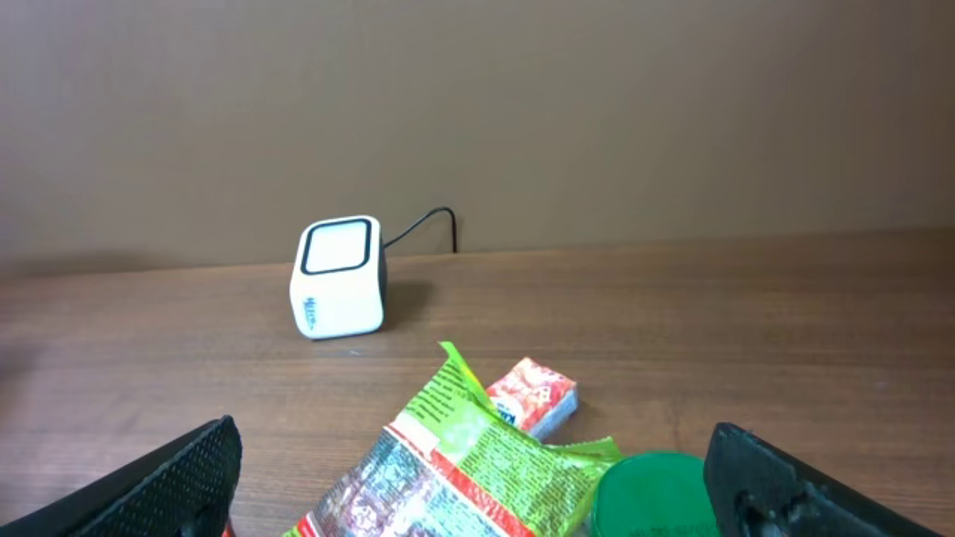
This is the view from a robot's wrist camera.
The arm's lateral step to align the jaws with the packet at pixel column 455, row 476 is 1 cm to the left.
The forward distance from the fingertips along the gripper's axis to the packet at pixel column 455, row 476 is 11 cm.
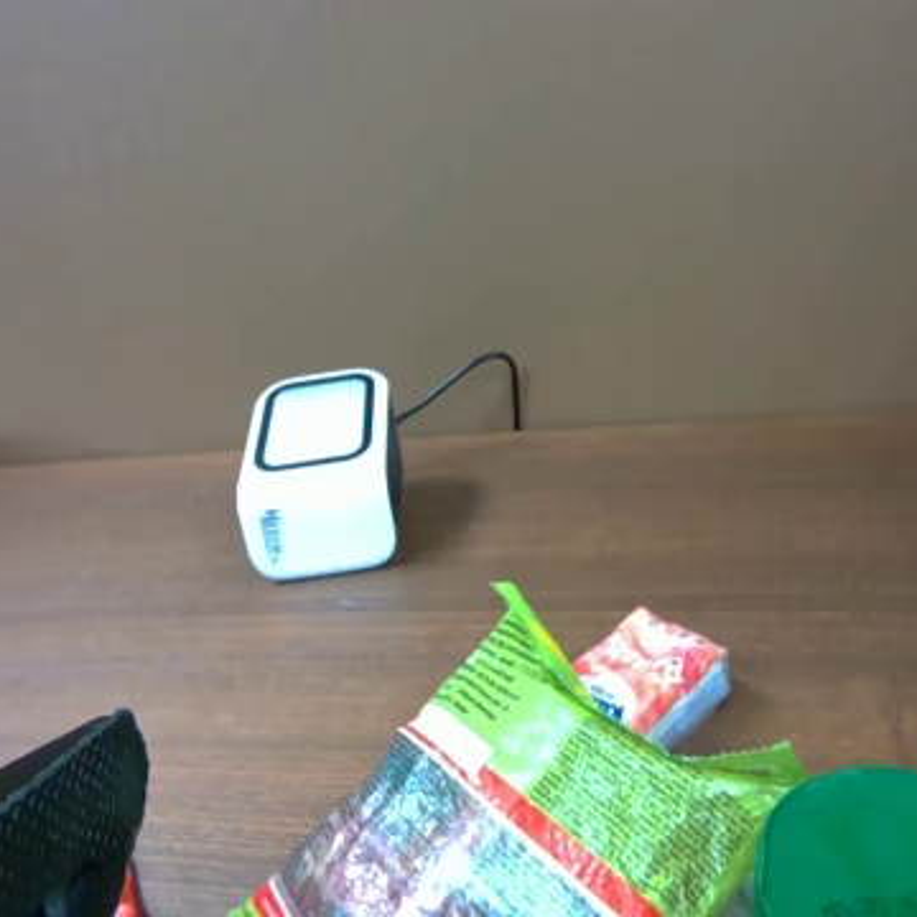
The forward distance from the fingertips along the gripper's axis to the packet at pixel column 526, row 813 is 11 cm.
